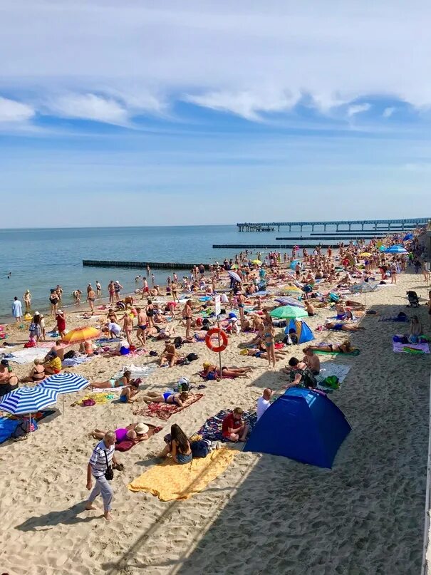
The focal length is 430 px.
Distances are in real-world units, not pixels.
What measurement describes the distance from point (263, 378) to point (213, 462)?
3.93m

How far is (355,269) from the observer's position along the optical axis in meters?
29.9

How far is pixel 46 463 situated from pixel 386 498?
529 cm

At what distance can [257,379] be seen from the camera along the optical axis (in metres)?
10.4

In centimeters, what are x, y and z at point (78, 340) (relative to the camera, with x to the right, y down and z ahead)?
(-457, 175, 1428)

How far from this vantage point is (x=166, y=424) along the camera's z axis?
8289mm

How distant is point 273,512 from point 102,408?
493 centimetres

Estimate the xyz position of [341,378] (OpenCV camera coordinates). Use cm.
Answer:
(293, 212, 998)

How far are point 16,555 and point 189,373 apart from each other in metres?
6.51

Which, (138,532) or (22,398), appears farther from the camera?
(22,398)

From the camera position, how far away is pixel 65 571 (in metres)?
4.78

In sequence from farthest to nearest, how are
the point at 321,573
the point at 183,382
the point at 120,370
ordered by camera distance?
1. the point at 120,370
2. the point at 183,382
3. the point at 321,573

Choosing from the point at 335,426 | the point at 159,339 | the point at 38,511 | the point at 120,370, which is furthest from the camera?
the point at 159,339

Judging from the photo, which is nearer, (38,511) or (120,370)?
(38,511)

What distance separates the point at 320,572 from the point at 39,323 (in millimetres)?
13804

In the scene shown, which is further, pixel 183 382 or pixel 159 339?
pixel 159 339

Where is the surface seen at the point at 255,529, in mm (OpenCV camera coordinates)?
(486, 2950, 5230)

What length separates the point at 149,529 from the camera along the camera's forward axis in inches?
210

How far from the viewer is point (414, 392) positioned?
9.01m

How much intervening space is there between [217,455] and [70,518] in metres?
2.35

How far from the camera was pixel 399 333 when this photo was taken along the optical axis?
13.6 m

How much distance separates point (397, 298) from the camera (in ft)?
64.0

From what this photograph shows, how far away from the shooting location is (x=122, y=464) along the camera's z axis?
6.53 m
